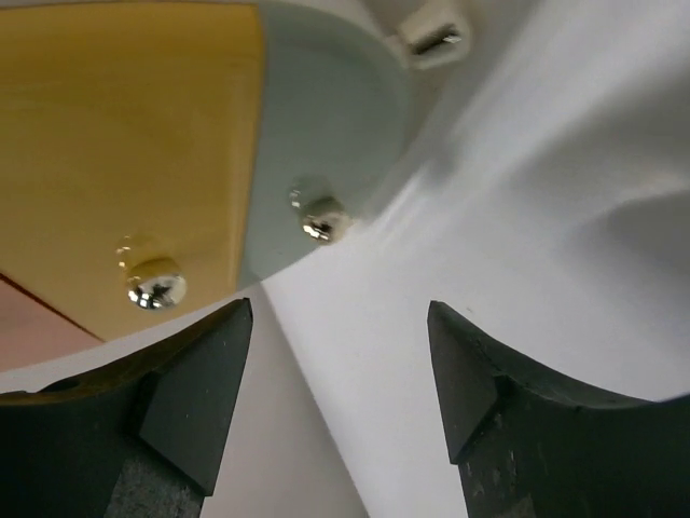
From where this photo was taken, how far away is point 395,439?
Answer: 16.3 in
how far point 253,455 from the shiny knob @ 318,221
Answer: 23.7 in
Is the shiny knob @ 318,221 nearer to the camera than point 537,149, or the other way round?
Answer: point 537,149
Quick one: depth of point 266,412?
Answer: 27.3 in
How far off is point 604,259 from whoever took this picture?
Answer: 5.9 in
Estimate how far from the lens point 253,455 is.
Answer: 26.4 in
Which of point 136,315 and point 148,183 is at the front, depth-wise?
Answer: point 148,183
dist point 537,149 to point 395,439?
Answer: 13.4 in
